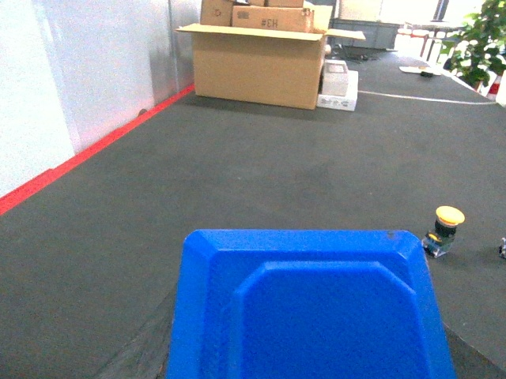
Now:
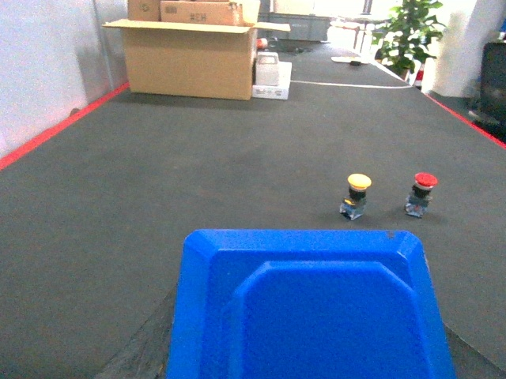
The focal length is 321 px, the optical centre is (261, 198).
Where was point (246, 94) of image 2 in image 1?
[311, 103]
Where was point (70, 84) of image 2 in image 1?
[141, 86]
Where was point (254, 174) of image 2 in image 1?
[321, 193]
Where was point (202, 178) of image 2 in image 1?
[267, 193]
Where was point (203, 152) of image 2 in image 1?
[267, 164]
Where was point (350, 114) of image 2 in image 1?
[424, 131]
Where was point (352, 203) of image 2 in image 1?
[438, 239]
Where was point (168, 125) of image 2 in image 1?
[231, 131]
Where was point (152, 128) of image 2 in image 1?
[216, 133]
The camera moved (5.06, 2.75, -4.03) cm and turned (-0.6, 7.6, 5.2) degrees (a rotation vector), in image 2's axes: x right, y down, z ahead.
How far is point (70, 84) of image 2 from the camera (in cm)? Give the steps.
Same point in image 1: (141, 86)
Lens distortion: small
Corrected for the turn = (141, 86) rotated by (0.6, -7.6, -5.2) degrees = (78, 89)
Disparity in x = 78 − 70 = 8 px, too small to triangulate
Depth by eye ≈ 98.9 cm
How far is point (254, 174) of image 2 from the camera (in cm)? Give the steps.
Same point in image 1: (321, 193)
Lens distortion: small
Corrected for the turn = (321, 193) rotated by (0.6, -7.6, -5.2) degrees = (277, 186)
Disparity in x = 277 − 254 = 23 px
Pixels from centre = 277 − 261 = 16 px
Depth = (focal length × move right − pixels from centre × move ahead) ÷ disparity = (321 × 5.06 − 16 × (-4.03)) ÷ 23 = (1624.26 − (-64.48)) ÷ 23 = 1688.74 ÷ 23 = 73.4 cm
